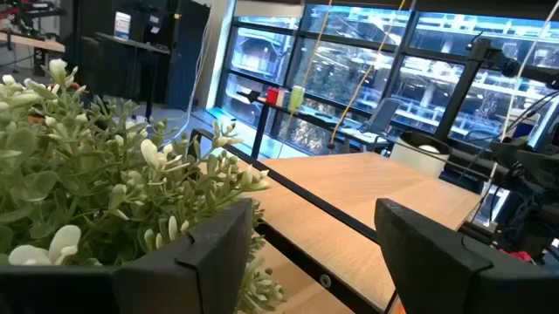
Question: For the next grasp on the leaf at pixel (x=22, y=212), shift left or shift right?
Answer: left

